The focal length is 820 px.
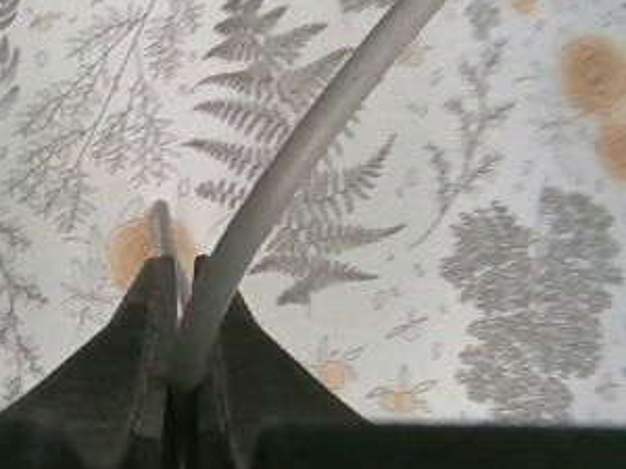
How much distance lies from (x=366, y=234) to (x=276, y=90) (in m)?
0.080

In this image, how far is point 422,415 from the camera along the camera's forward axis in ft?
1.306

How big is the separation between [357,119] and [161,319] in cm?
30.2

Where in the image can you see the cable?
(403, 15)

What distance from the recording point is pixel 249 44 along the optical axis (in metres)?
0.389

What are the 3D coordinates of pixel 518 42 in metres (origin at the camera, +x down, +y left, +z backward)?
(-0.096, -0.101, -0.420)

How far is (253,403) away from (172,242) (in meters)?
0.297

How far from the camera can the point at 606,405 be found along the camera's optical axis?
16.47 inches

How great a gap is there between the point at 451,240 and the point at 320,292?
0.226ft

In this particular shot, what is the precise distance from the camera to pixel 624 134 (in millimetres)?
429

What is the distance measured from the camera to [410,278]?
1.313 feet

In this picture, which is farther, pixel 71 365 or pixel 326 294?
pixel 326 294

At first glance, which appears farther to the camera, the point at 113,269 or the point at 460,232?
the point at 460,232

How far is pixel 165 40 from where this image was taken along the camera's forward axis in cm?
38.0

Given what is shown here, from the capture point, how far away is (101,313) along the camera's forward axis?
36.7 centimetres

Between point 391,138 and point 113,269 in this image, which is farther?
point 391,138

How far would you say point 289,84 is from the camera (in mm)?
392

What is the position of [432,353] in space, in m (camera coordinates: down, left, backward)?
(0.055, -0.055, -0.401)
